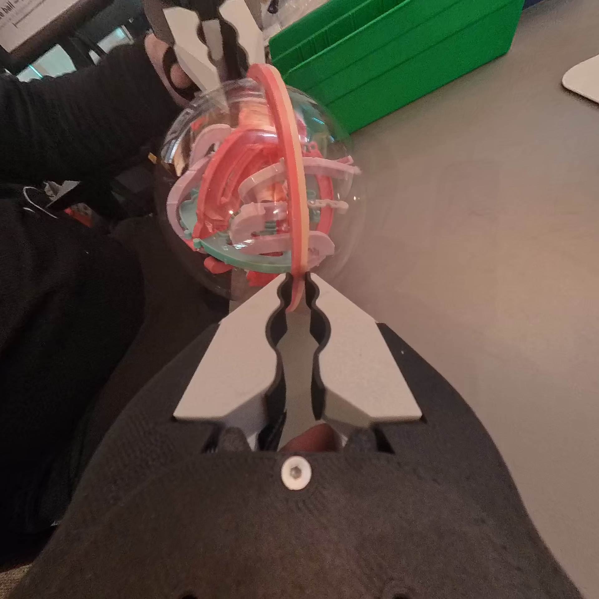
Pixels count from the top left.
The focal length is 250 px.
Calculate the distance from pixel column 402, row 261 to pixel column 429, row 123. Measure in inches. Reply in plain English.
Answer: Looks like 8.3 inches.
Say how far pixel column 556, row 512 is from pixel column 447, row 338. Measure in inches. Reply in plain English.
Answer: 3.8 inches or so.
As seen in the photo, which lies farther from the camera: pixel column 429, row 123 or pixel column 556, row 512? Reply in plain English.
Answer: Pixel column 429, row 123, by depth.
Camera-wise, pixel column 42, row 51 or pixel column 379, row 246, which is closer? Reply in plain English.
Answer: Pixel column 379, row 246 is closer.
